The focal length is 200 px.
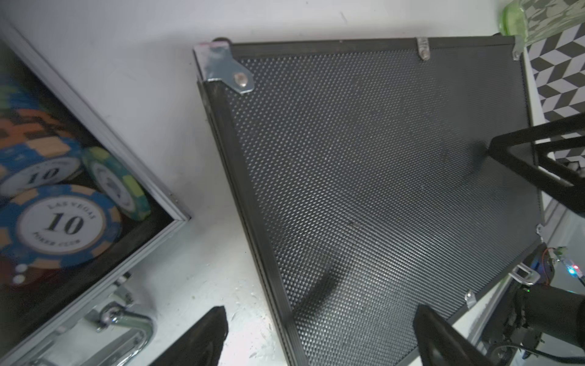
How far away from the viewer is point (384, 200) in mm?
131

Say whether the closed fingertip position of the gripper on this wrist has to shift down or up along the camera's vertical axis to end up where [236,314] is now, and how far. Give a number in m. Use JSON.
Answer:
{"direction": "down", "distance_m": 0.040}

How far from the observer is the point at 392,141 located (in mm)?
135

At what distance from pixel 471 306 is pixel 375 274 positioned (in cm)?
11.0

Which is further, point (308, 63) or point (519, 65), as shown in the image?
point (519, 65)

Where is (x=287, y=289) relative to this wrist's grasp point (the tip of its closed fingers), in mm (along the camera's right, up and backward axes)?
(-6, 1, -10)

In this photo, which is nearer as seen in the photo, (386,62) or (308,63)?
(308,63)

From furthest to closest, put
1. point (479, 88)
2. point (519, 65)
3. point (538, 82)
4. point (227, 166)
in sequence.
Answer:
point (538, 82), point (519, 65), point (479, 88), point (227, 166)

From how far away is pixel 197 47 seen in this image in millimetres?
89

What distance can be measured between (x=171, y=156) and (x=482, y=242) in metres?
0.26

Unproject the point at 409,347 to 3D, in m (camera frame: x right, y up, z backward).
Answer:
(0.074, -0.101, -0.138)

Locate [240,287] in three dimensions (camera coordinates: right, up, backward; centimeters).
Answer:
(-4.5, -7.1, -15.6)

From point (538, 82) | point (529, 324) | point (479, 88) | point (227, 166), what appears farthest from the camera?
point (538, 82)

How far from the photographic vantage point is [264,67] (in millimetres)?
101

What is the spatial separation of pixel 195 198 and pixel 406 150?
15.0 cm

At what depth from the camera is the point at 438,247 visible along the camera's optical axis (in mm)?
151

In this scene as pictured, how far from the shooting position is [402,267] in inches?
5.37

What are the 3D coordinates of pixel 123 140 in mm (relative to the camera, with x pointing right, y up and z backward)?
(-110, 28, -127)

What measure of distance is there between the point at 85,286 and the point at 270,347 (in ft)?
0.42

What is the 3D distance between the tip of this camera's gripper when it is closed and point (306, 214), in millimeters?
40

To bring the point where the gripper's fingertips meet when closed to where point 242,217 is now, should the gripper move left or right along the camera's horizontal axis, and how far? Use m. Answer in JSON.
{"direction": "left", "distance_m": 0.028}

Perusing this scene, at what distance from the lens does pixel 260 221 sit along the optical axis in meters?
0.10

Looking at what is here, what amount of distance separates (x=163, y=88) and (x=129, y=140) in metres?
0.04

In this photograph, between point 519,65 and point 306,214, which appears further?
point 519,65

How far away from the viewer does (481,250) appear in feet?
0.57

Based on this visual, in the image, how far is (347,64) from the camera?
0.12 m

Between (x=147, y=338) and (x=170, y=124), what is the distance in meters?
0.13
